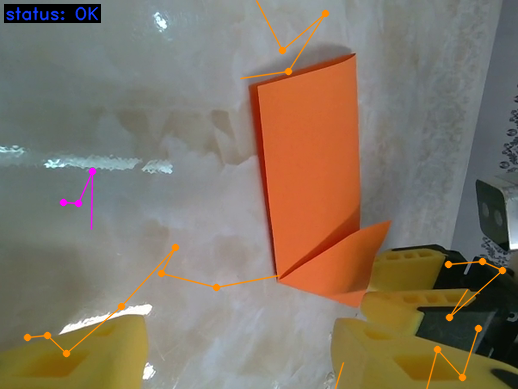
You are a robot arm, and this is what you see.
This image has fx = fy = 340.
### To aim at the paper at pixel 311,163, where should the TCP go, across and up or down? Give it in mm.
38 mm right, then 15 mm up.

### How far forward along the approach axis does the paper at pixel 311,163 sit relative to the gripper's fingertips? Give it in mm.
About 102 mm.

